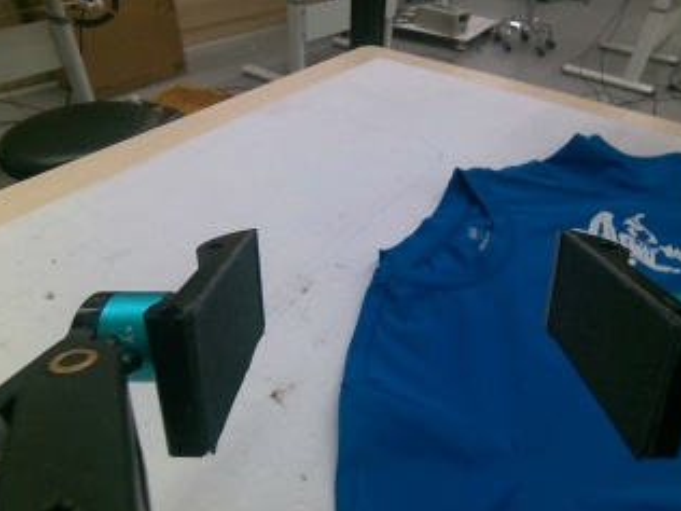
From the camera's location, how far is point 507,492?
0.198 metres

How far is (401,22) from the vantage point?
293.1cm

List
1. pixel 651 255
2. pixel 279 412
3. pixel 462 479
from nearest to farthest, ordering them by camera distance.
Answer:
pixel 462 479 → pixel 279 412 → pixel 651 255

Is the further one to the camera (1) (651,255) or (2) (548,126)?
(2) (548,126)

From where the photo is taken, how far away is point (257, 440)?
219 mm

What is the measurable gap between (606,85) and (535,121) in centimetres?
246.3

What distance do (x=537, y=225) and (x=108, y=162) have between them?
1.174 ft

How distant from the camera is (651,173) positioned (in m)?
0.393

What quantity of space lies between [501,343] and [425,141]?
0.842ft

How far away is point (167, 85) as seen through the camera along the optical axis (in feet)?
7.419

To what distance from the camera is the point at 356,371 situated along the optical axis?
242mm

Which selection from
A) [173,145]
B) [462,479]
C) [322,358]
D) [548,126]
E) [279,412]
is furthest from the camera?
[548,126]

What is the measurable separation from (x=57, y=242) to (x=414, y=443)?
0.883ft

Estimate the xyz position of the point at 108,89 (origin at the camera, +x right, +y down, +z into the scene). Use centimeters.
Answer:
(-101.0, -72.6, 209.2)

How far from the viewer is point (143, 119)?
3.276 ft

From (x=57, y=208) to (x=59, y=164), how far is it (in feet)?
2.031

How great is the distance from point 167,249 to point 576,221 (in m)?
0.303

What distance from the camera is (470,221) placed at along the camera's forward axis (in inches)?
13.75

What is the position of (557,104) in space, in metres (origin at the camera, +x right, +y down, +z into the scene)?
(0.261, -0.182, 0.549)

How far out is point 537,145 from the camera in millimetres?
457

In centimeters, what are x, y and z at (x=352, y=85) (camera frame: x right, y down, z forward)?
(1.5, -20.5, 56.4)

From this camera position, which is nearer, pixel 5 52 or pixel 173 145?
pixel 173 145
